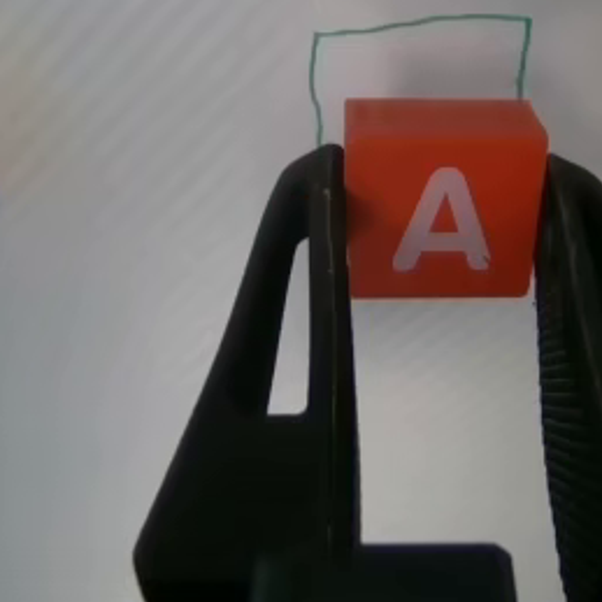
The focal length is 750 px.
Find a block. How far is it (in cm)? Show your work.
Location: (447, 154)
Endpoints: (446, 101), (446, 296)
Size in pixels = 296 − 101 = 195 px
True size ≈ 3.1 cm
Distance from the camera = focal length × true size / size in pixels = 750 × 3.1 / 195 = 11.9 cm
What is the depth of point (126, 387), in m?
0.187
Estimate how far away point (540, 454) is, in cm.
20.5
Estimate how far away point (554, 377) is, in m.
0.099
